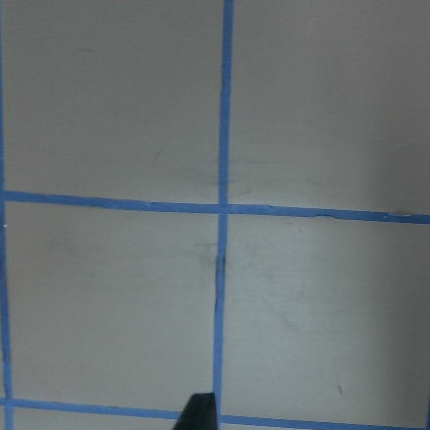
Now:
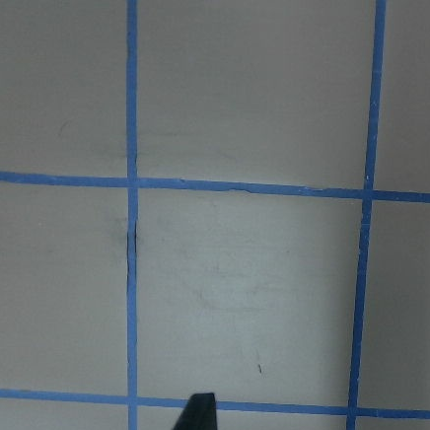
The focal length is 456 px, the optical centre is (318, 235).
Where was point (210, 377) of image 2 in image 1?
[292, 397]
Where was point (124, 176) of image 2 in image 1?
[215, 202]
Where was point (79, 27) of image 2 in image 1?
[175, 58]
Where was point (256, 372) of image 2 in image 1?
[338, 393]
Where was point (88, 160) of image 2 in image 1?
[180, 187]
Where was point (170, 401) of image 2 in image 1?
[254, 420]
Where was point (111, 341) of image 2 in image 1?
[198, 361]
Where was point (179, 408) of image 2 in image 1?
[262, 426]
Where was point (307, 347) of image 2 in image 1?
[388, 370]
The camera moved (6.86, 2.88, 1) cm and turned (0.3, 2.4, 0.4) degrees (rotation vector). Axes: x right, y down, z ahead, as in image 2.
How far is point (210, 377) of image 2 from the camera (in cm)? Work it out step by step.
In image 1: (292, 397)
Lens distortion: small
Without the rotation = (292, 397) rotated by (-0.3, -2.4, -0.4) degrees = (274, 400)
Shift in x = 274 - 210 = 64 px
Pixels from centre = 274 - 318 = -44 px
Depth = (focal length · move right - pixels from centre · move ahead) / shift = (456 · 6.86 - (-44) · 1) / 64 = (3128.16 - (-44)) / 64 = 3172.16 / 64 = 49.6 cm
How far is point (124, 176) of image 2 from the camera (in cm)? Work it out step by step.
In image 1: (215, 202)
Lens distortion: small
Without the rotation = (215, 202) rotated by (-0.3, -2.4, -0.4) degrees = (195, 205)
Shift in x = 195 - 124 = 71 px
Pixels from centre = 195 - 318 = -123 px
Depth = (focal length · move right - pixels from centre · move ahead) / shift = (456 · 6.86 - (-123) · 1) / 71 = (3128.16 - (-123)) / 71 = 3251.16 / 71 = 45.8 cm
